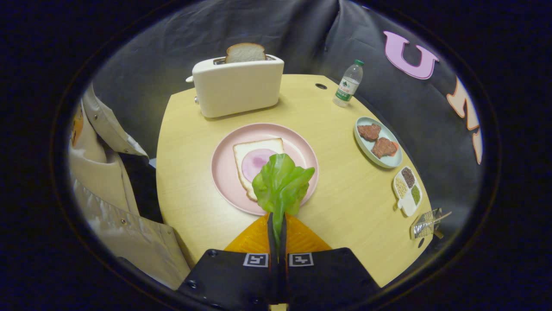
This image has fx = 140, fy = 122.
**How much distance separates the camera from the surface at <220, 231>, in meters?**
The z-distance from the camera to the surface at <220, 231> is 0.198 m.

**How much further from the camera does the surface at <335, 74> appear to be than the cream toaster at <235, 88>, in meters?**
The additional distance from the camera to the surface at <335, 74>, beyond the cream toaster at <235, 88>, is 0.340 m.

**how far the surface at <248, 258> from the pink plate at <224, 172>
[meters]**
Measured in 3D, the distance from the surface at <248, 258> to the pink plate at <224, 172> is 0.206 m.

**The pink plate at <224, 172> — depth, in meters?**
The estimated depth of the pink plate at <224, 172> from the camera is 0.245 m.

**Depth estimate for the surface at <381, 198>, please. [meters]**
Relative to the camera, the surface at <381, 198> sits at a depth of 0.274 m.

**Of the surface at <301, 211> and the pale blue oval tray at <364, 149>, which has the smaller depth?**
Comparing the surface at <301, 211> and the pale blue oval tray at <364, 149>, the smaller distance from the camera belongs to the surface at <301, 211>.

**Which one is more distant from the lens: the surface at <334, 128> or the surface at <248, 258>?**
Ranking the surface at <334, 128> and the surface at <248, 258> by depth, the farther comes out as the surface at <334, 128>.

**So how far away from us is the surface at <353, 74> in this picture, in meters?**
Measured from the camera, the surface at <353, 74> is 0.323 m away.

